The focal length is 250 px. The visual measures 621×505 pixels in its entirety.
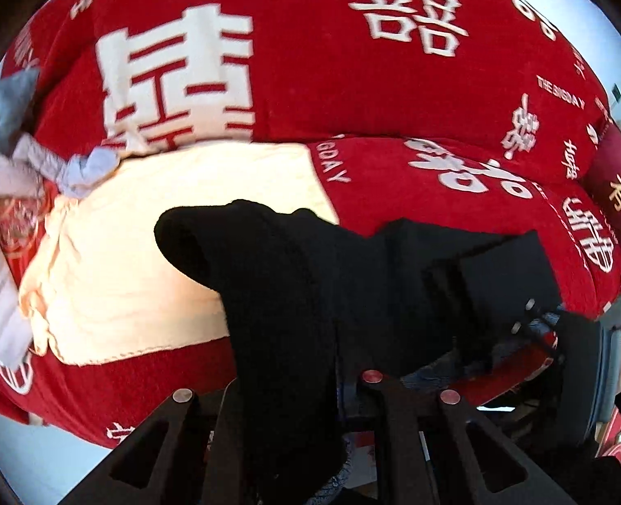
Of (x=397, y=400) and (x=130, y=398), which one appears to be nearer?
(x=397, y=400)

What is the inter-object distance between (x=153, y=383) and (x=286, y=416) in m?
0.253

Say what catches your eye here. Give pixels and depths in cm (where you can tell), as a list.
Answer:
- red blanket [397,85]: 38.3 cm
- crumpled grey cloth [86,167]
- cream towel [151,237]
- black pants [315,278]

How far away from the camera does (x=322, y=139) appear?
0.467 metres

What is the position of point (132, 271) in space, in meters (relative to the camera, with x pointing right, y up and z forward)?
(-0.231, -0.023, 0.268)

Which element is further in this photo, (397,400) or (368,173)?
(368,173)

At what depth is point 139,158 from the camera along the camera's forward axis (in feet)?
1.242

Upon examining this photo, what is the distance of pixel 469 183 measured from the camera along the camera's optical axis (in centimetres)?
41.7

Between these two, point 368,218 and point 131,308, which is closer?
point 131,308

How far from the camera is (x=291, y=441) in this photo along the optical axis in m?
0.067

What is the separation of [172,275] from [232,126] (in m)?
0.297

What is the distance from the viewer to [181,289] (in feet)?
0.891

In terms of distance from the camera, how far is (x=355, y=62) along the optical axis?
349 millimetres

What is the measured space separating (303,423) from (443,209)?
1.282 feet

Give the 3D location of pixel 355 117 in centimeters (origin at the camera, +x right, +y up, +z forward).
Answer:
(8.6, 26.2, 43.4)

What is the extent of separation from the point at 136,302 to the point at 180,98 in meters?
0.340

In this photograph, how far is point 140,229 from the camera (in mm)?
299

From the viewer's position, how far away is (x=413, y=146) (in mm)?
487
